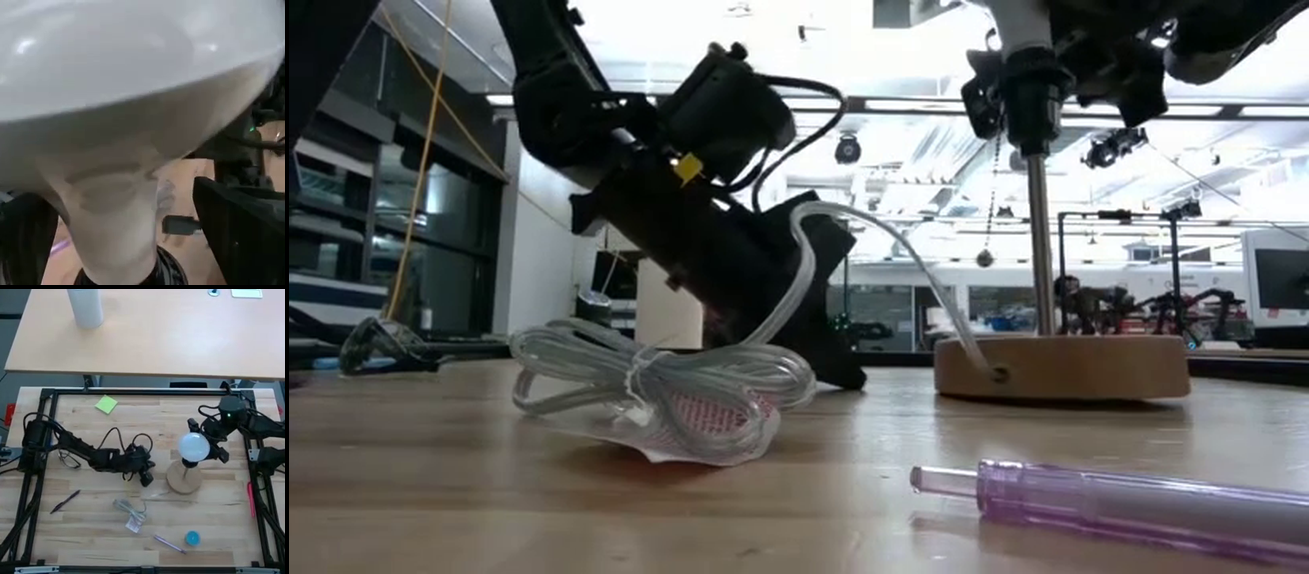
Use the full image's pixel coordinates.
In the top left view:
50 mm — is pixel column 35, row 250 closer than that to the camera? no
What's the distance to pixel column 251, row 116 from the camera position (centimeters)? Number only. 30.3
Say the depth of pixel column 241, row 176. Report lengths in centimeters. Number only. 31.0
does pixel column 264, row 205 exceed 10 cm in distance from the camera no
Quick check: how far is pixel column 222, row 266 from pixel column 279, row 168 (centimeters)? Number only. 44.7
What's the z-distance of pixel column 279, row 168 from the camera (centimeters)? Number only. 48.5
